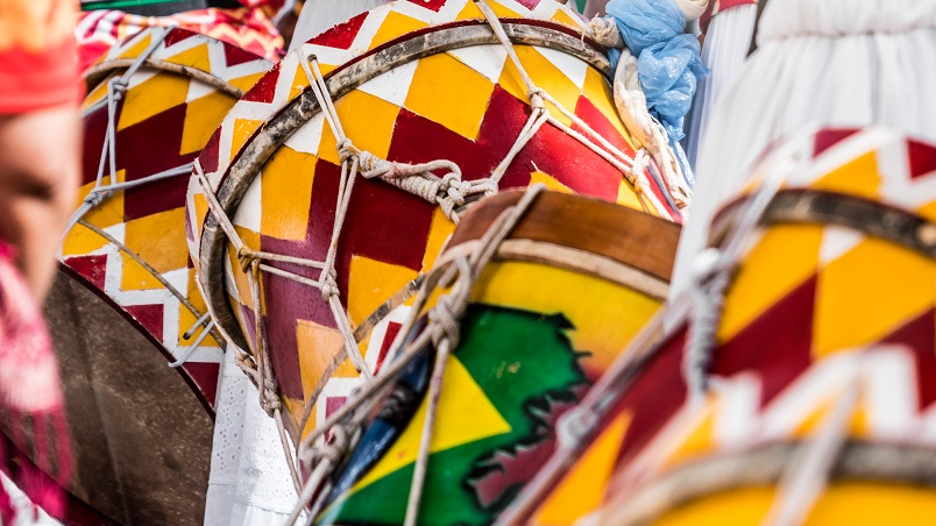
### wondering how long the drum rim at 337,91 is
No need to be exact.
Looks like 0.4 m.

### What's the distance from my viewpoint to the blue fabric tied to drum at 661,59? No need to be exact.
Estimated at 2.2 m.

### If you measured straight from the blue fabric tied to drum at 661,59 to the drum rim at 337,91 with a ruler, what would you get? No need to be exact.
Roughly 0.4 m.

